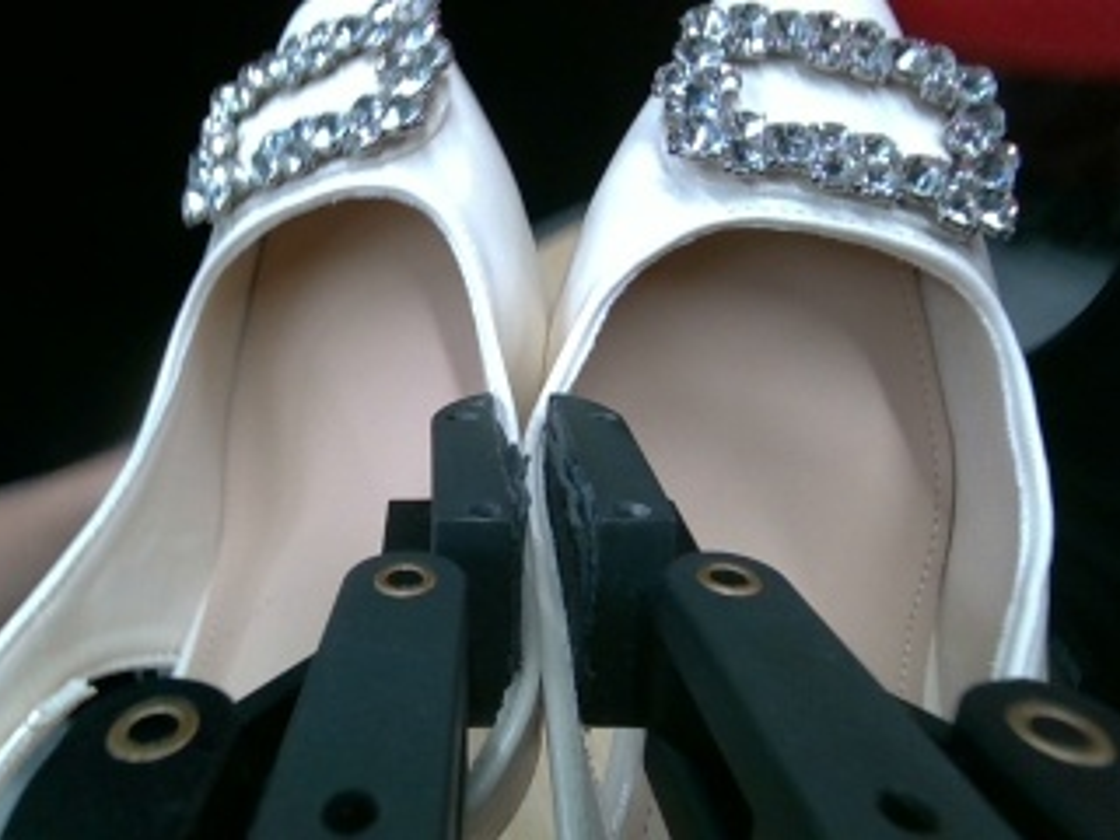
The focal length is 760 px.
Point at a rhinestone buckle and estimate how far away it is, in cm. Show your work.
Location: (845, 162)
Edges: (672, 60), (1015, 157)
Apparent size = √((1015 - 672)² + (157 - 60)²) = 356 px
Physical size ≈ 6.1 cm
Distance = focal length · physical size / apparent size = 760 · 6.1 / 356 = 13.0 cm
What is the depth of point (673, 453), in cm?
16.7
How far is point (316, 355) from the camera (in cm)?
17.7
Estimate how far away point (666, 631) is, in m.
0.072
